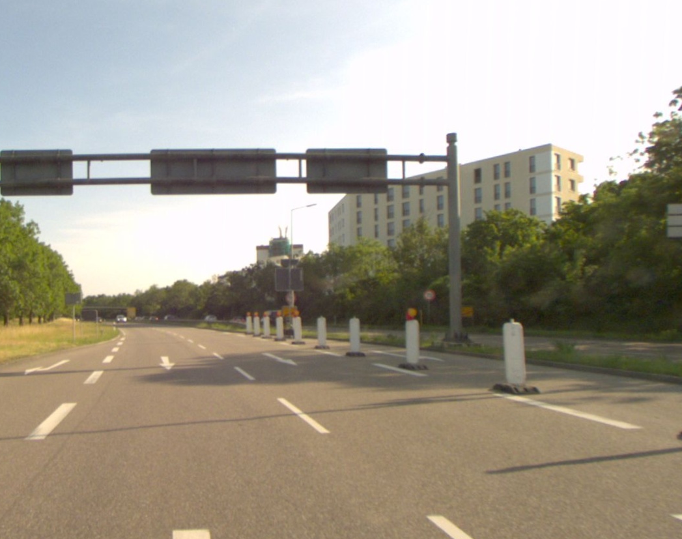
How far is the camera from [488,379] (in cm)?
1420

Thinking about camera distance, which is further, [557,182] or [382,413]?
[557,182]

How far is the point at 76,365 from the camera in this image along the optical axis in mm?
17425

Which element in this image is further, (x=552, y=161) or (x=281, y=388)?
(x=552, y=161)

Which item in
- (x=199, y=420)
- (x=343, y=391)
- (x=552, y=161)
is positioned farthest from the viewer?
(x=552, y=161)

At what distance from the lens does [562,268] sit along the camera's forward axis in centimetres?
3911

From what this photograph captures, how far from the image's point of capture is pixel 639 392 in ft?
40.7

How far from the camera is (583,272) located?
139ft

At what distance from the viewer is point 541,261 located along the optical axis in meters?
41.8

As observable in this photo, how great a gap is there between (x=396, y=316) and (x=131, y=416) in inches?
1790

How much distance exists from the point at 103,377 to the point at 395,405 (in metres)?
7.94

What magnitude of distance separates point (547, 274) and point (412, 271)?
15.1m

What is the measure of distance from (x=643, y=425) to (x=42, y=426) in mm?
8332

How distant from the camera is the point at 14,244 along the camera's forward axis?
1696 inches

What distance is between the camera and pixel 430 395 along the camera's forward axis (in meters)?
11.8

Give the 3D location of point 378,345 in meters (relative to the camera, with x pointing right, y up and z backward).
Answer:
(1.15, -3.10, -25.37)

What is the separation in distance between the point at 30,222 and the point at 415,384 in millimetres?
48959

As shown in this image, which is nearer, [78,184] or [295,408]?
[295,408]

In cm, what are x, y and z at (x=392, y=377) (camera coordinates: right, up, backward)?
(100, -253, -1460)

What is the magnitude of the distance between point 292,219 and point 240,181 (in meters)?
21.1

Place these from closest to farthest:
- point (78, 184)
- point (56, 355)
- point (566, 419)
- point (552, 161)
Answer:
point (566, 419), point (78, 184), point (56, 355), point (552, 161)

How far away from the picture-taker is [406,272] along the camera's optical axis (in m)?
54.9

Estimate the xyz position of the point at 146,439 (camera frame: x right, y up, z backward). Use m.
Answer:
(-2.55, -2.22, -7.28)
